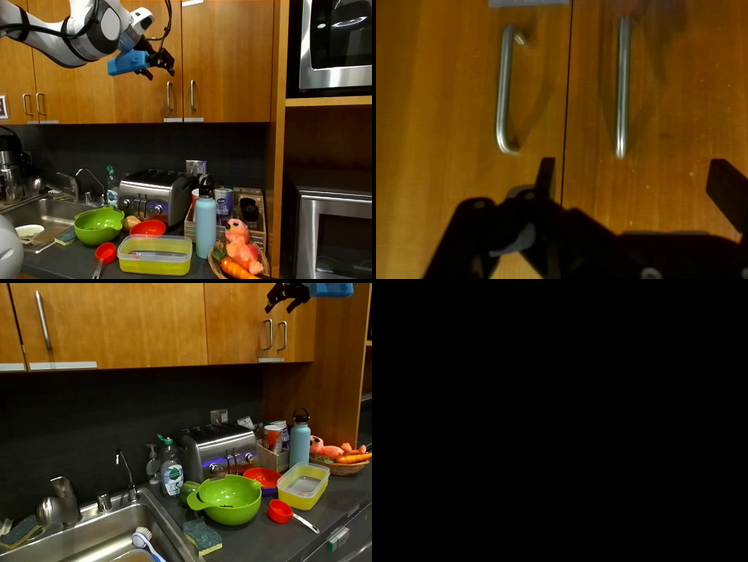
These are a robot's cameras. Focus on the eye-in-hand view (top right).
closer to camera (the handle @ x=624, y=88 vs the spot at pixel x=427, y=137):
the handle @ x=624, y=88
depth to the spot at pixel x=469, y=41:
0.264 meters
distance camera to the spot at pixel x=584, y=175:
0.222 meters
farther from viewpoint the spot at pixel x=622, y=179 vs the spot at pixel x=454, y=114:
the spot at pixel x=454, y=114
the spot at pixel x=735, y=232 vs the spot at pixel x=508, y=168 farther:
the spot at pixel x=508, y=168
